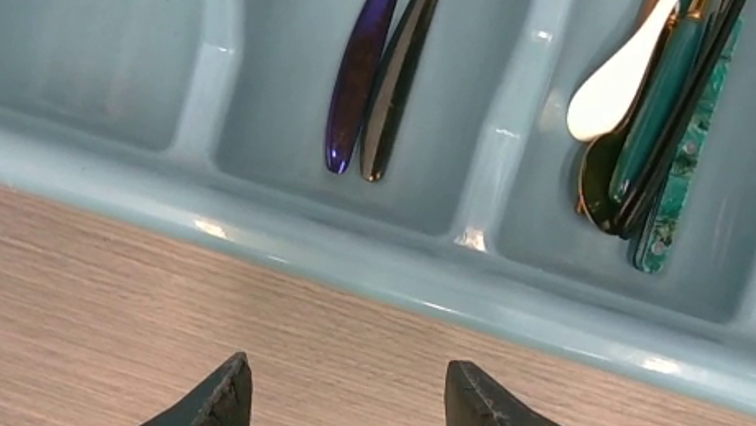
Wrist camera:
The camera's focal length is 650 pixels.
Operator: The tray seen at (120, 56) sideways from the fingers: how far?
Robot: 11.1cm to the left
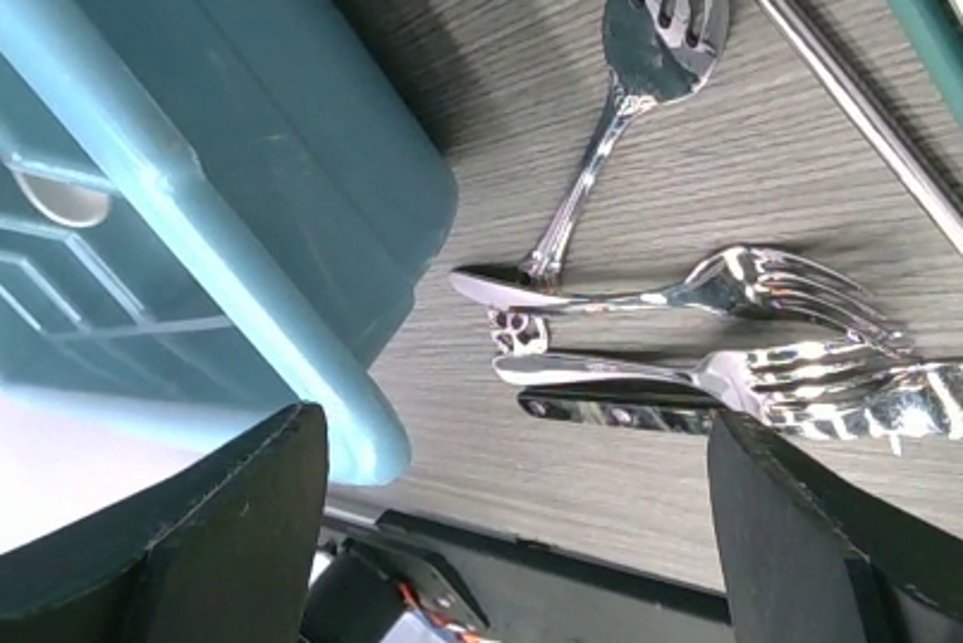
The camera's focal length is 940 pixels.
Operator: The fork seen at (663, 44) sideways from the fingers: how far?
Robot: 3.0cm to the right
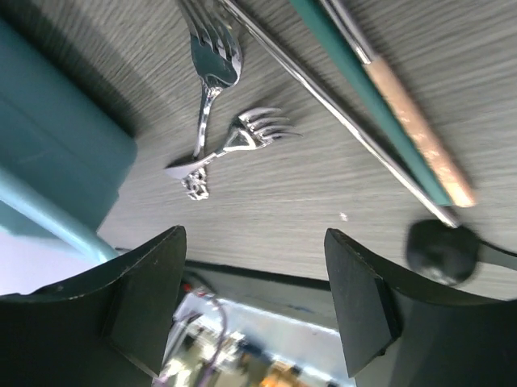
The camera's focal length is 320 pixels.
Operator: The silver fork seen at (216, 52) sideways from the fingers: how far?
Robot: 1.7cm to the left
